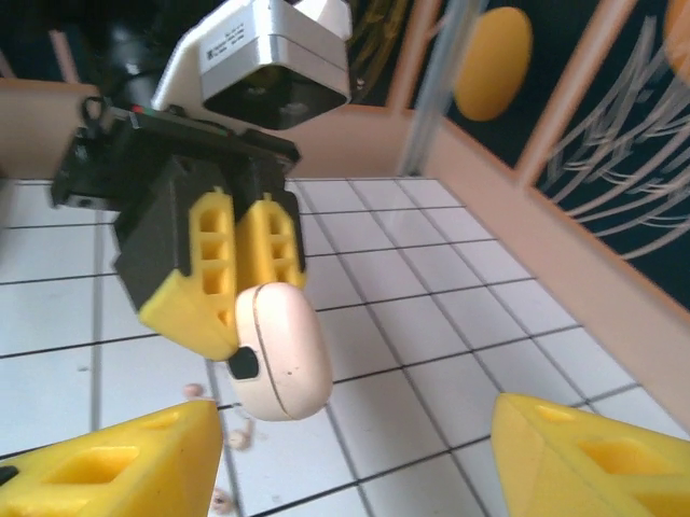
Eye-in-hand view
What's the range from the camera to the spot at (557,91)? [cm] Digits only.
60.4

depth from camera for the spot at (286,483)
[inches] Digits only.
13.9

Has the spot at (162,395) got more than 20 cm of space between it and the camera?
Yes.

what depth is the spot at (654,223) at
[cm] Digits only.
50.3

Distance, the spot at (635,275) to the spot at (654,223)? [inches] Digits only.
2.7

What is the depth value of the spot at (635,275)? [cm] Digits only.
52.8

